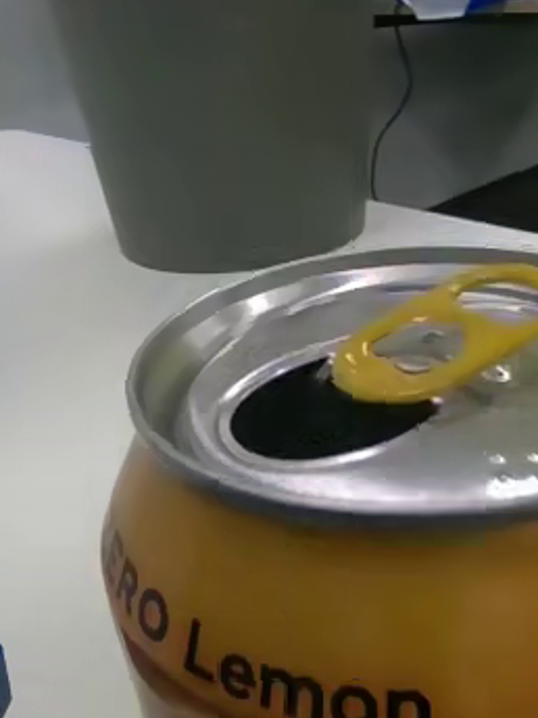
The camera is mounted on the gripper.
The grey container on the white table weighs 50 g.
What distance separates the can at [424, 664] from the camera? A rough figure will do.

6 cm, roughly.

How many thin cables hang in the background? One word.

One

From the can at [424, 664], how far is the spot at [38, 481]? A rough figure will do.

Close to 26 cm.

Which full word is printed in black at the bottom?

Lemon

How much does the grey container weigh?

50 g

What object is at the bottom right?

an opened drink can

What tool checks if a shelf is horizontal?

a spirit level

